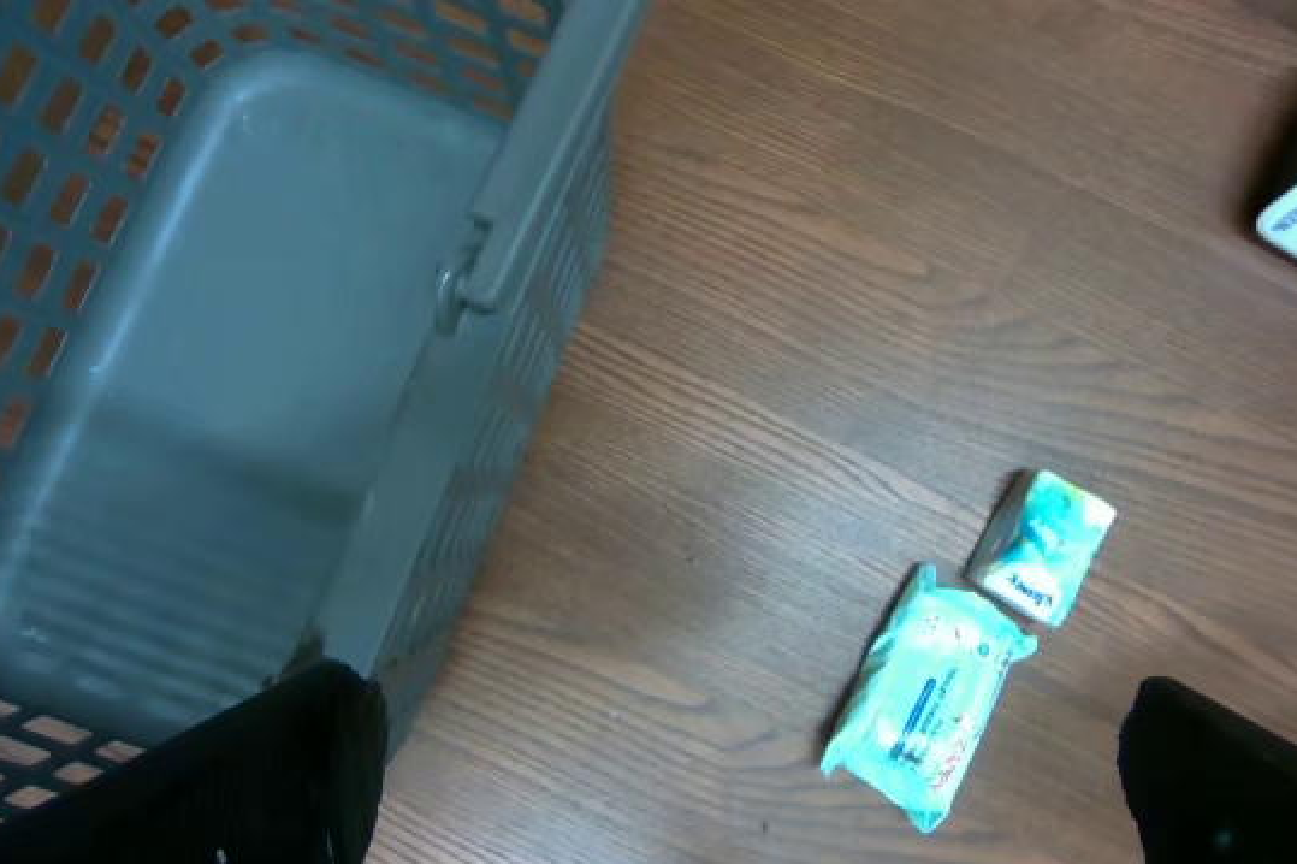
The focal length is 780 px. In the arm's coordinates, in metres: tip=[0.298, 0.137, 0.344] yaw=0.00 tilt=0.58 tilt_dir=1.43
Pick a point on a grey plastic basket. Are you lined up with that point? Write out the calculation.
Grey plastic basket: pixel (292, 179)
Going straight down, the gripper lands at: (689, 568)
Gap right in the image ≈ -0.221 m
Gap up in the image ≈ 0.210 m
Image right, in the arm's axes = (cos(yaw), sin(yaw)) = (cos(0.00), sin(0.00)) = (1.000, 0.000)
Image up, in the arm's axes = (-sin(yaw), cos(yaw)) = (0.000, 1.000)
Move = gap right · image right + gap up · image up = -0.221 · (1.000, 0.000) + 0.210 · (0.000, 1.000) = (-0.221, 0.210) m
New position = tip + move = (0.298, 0.137) + (-0.221, 0.210) = (0.077, 0.347) m
Distance to move = √((-0.221)² + 0.210²) = 0.305 m
Lined up (within 0.02 m)? 0.305 ≥ 0.02, so no
